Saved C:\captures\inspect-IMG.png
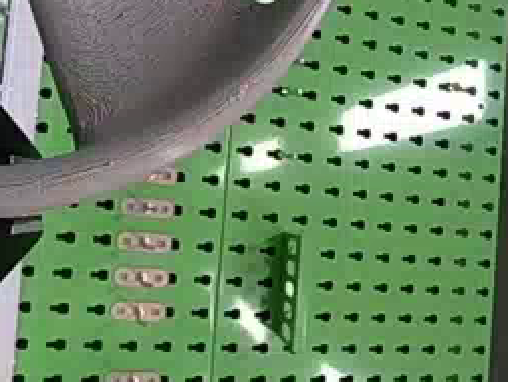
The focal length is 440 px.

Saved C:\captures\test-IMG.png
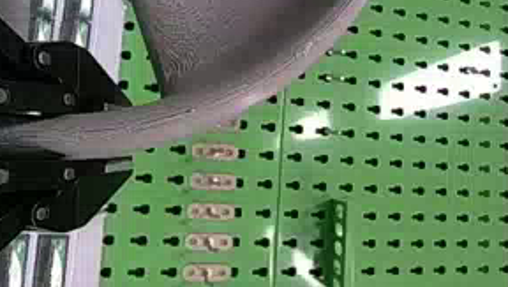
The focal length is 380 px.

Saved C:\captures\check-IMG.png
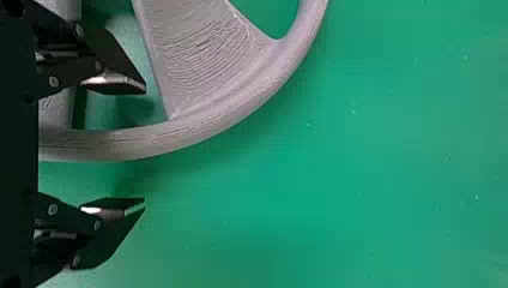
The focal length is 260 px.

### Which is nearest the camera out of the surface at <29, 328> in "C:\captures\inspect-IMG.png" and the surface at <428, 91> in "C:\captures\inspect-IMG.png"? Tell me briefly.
The surface at <29, 328> in "C:\captures\inspect-IMG.png" is nearer the lens.

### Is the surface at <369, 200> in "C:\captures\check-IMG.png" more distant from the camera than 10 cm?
Yes.

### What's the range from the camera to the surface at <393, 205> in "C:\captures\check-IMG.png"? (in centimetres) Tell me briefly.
Maybe 26.4 cm.

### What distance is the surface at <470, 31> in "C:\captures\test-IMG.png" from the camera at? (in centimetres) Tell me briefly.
That's 74.1 cm.

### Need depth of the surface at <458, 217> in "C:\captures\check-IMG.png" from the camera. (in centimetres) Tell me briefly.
Roughly 27.9 cm.

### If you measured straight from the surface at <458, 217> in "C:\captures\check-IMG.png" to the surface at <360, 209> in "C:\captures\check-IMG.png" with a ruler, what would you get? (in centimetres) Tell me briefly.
Best guess: 12.0 cm.

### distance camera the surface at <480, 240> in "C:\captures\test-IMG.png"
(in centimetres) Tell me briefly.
Estimated at 71.4 cm.

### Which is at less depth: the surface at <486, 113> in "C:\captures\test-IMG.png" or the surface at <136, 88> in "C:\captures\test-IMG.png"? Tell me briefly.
The surface at <136, 88> in "C:\captures\test-IMG.png" is closest.

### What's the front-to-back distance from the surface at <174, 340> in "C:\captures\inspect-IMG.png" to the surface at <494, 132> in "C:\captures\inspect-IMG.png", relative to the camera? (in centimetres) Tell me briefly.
That's about 17.2 cm.

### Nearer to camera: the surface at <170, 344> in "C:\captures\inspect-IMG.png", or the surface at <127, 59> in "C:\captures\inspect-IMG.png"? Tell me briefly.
The surface at <127, 59> in "C:\captures\inspect-IMG.png" is closest.

